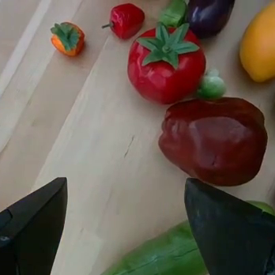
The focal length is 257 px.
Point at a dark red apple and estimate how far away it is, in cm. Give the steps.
Position in the image: (213, 141)
Edge pixels: (158, 141), (266, 141)
Size in the image = 266 − 158 = 108 px
Real size ≈ 8.2 cm
Depth = focal length × real size ÷ size in the image = 257 × 8.2 ÷ 108 = 19.5 cm
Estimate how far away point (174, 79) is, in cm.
21.3
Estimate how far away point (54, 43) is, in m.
0.27
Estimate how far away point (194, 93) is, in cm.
25.7
